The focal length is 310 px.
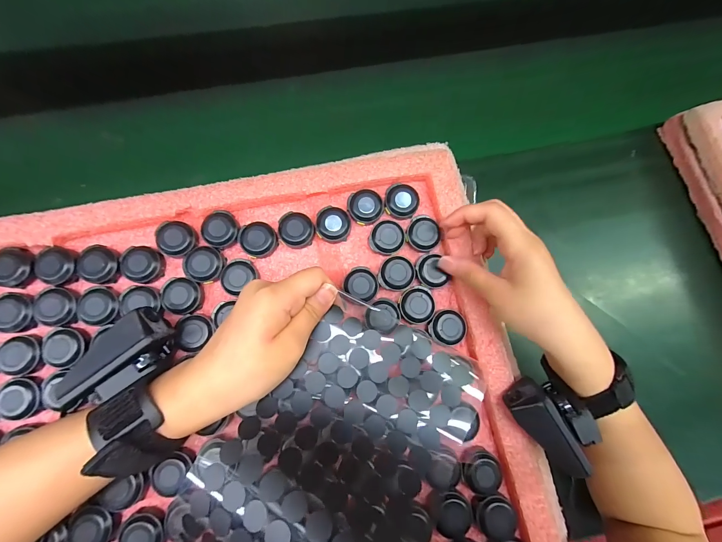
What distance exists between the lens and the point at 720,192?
13.36 inches

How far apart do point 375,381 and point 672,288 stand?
0.370 meters

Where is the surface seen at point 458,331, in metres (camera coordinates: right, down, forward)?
(0.078, 0.049, 0.250)

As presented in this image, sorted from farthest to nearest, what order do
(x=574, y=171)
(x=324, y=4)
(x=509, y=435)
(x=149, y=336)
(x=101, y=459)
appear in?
(x=324, y=4) > (x=574, y=171) > (x=509, y=435) > (x=149, y=336) > (x=101, y=459)

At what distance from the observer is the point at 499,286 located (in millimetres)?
221

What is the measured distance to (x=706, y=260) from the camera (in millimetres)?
362

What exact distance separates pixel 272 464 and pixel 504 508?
175 mm

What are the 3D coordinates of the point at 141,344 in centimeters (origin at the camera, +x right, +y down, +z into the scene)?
(-14.0, 4.7, 19.7)

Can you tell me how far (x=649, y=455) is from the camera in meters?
0.234

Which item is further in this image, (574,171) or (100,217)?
(574,171)

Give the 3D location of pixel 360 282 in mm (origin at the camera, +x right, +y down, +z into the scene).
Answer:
(0, 9, 251)

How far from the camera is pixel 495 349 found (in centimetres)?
24.7

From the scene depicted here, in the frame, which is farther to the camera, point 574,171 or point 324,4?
point 324,4

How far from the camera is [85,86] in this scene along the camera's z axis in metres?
0.387

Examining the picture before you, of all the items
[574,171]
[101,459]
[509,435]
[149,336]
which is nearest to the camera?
[101,459]

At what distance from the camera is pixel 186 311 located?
9.61 inches

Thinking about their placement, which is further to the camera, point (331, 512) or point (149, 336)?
point (149, 336)

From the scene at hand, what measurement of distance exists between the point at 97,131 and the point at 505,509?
0.545 m

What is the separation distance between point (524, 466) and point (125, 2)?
76.7 centimetres

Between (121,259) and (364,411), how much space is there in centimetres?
22.0

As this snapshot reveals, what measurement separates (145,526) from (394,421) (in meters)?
0.187

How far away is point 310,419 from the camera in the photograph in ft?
0.643

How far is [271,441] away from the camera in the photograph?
0.603 ft
